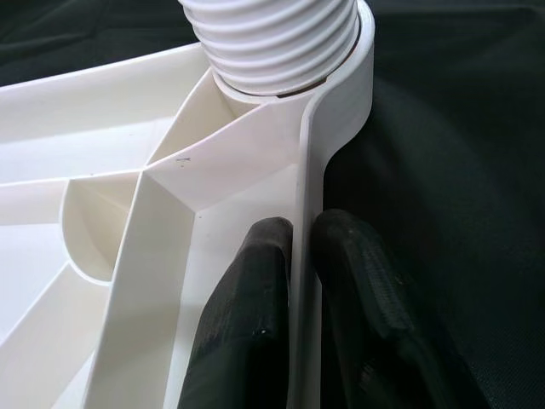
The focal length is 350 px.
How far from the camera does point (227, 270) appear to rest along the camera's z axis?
0.246ft

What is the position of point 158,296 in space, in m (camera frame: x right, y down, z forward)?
(-0.043, 0.032, 0.125)

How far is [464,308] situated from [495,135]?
65 mm

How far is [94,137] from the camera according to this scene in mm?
193

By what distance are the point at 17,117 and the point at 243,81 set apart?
166 millimetres

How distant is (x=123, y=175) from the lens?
126 mm

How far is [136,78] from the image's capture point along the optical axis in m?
0.16

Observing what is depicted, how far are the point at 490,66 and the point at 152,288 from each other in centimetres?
15.7

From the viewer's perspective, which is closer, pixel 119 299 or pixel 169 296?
pixel 119 299

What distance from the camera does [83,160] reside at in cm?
18.9

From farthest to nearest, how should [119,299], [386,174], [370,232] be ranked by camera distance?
1. [386,174]
2. [119,299]
3. [370,232]

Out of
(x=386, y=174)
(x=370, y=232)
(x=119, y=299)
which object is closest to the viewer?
(x=370, y=232)

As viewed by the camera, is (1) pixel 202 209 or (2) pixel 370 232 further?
(1) pixel 202 209

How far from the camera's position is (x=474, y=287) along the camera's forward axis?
0.10 m

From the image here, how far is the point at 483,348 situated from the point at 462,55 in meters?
0.12

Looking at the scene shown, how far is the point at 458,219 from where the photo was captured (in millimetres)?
115

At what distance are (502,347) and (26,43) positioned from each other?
1.017 feet

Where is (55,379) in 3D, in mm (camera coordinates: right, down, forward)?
(-78, 61, 121)

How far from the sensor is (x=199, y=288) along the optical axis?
0.14 m

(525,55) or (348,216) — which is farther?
(525,55)

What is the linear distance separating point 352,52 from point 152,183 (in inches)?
3.26

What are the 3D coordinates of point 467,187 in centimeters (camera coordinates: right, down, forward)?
(6.6, -0.6, 11.9)

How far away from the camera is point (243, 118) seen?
0.367 ft
